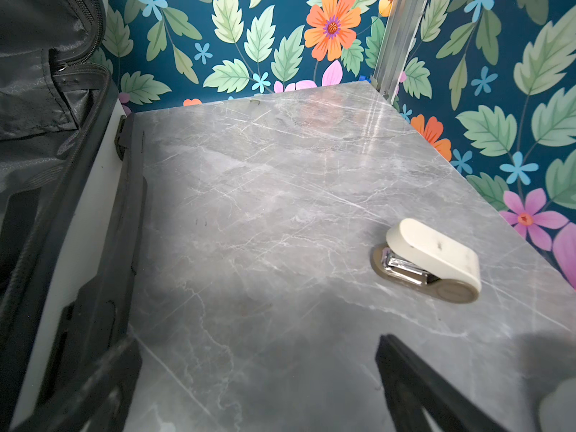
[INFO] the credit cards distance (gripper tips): not in this picture
[INFO] cream stapler (x, y): (430, 257)
